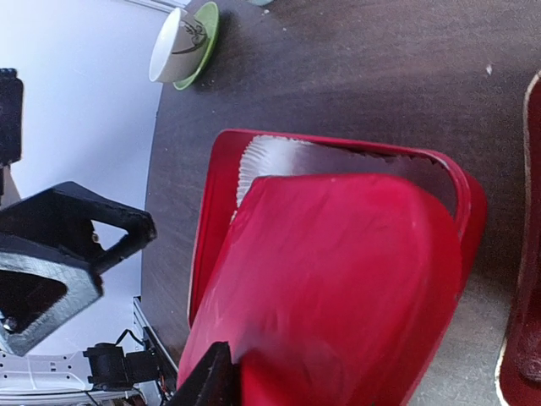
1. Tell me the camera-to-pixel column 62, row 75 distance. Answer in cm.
Pixel column 62, row 75 sits about 44.7 centimeters away.
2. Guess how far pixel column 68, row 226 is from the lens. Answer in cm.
Its depth is about 15.2 centimeters.
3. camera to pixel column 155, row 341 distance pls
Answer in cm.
The camera is 49.1 centimeters from pixel column 155, row 341.
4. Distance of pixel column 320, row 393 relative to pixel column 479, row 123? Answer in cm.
approx 14.7 centimeters
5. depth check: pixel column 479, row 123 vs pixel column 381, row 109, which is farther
That would be pixel column 381, row 109.
